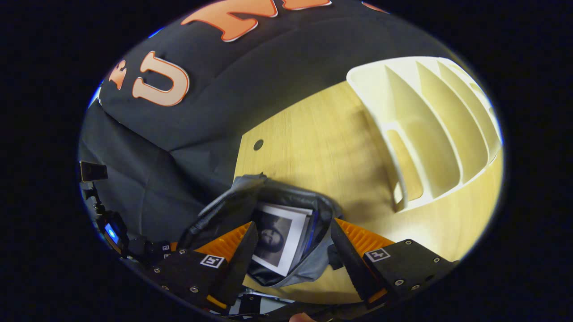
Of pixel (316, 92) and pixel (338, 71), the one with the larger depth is pixel (316, 92).
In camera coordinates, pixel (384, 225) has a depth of 203 millimetres.
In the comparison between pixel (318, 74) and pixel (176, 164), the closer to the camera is pixel (318, 74).
